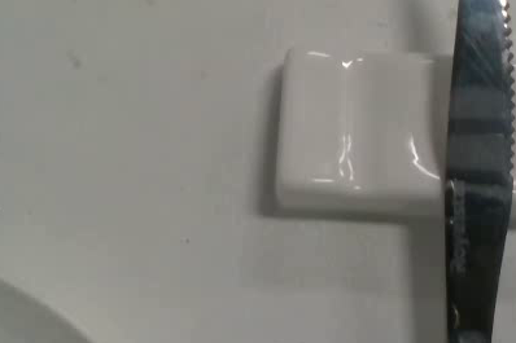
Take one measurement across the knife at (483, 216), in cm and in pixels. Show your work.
Real size ≈ 1.6 cm
Edge pixels: (445, 215), (509, 217)
Size in pixels = √((509 - 445)² + (217 - 215)²) = 64 px
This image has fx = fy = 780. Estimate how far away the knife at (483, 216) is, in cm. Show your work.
Depth = focal length × real size / size in pixels = 780 × 1.6 / 64 = 19.5 cm
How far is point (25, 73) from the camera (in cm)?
22.0
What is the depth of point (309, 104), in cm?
20.5
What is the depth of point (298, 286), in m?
0.215
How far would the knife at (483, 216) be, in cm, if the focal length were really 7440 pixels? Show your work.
Depth = focal length × real size / size in pixels = 7440 × 1.6 / 64 = 186.0 cm
